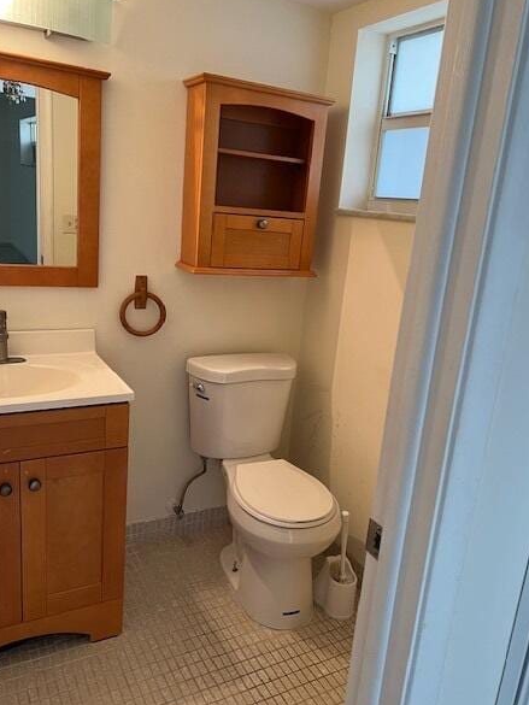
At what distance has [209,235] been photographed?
6.87 ft

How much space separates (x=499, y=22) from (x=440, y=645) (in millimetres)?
787

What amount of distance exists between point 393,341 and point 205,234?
0.78 metres

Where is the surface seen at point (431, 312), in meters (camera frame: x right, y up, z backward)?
(0.21, 0.05, -0.72)

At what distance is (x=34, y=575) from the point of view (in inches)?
68.7

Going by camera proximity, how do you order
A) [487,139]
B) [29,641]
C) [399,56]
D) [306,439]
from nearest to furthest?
[487,139], [29,641], [399,56], [306,439]

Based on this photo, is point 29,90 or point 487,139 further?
point 29,90

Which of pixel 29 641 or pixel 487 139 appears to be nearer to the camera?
pixel 487 139

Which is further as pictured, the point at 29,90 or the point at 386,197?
the point at 386,197

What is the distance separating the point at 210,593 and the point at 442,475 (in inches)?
67.1

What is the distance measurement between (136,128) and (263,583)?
1677 mm

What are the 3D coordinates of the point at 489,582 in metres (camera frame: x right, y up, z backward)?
(0.32, -0.33, -0.83)

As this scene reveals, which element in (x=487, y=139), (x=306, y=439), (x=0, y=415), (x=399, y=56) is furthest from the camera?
(x=306, y=439)

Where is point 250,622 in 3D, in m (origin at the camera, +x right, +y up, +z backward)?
(-0.05, -0.97, -2.09)

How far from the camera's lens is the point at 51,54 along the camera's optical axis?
6.14 feet

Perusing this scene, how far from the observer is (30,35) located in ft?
5.98

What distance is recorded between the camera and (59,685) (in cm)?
173

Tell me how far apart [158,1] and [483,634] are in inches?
82.1

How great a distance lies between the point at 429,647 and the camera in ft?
2.65

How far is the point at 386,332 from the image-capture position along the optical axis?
2149mm

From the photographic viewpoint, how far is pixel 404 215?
205cm

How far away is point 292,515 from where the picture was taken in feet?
6.35

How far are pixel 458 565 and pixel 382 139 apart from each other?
191 centimetres
